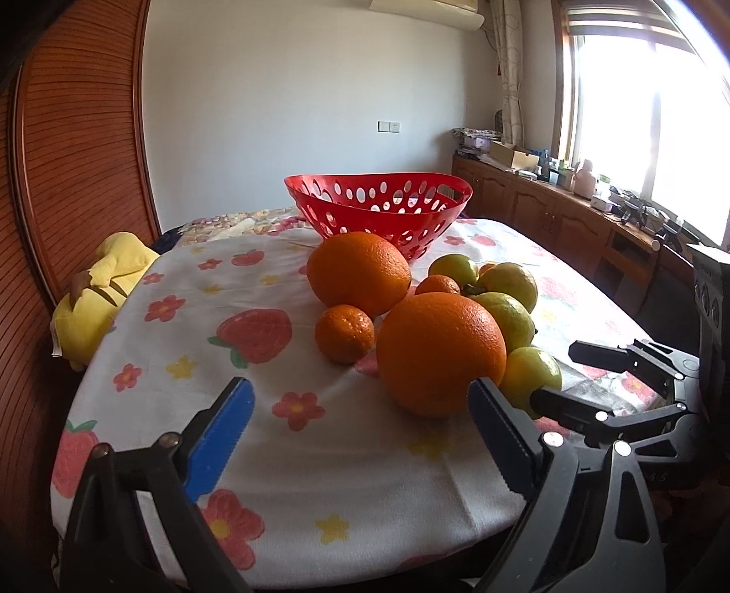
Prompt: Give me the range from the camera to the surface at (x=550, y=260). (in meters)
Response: 0.40 m

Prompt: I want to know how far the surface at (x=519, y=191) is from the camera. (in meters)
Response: 1.44 m

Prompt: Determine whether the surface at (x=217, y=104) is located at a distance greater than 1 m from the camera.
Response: Yes

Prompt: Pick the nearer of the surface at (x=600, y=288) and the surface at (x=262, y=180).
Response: The surface at (x=600, y=288)

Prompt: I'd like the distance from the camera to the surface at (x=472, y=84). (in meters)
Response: 1.68 m

